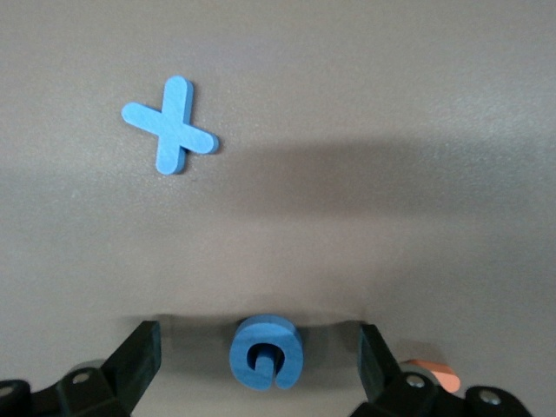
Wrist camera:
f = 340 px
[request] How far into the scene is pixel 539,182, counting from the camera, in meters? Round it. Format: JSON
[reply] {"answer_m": 0.13}
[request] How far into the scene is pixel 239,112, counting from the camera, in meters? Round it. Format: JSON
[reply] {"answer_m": 0.14}
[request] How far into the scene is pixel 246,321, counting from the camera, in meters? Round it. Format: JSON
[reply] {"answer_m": 0.15}
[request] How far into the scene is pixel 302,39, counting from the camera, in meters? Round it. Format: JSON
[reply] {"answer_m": 0.13}
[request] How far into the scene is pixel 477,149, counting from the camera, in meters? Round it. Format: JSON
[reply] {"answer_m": 0.13}
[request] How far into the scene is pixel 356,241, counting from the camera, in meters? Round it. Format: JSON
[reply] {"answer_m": 0.14}
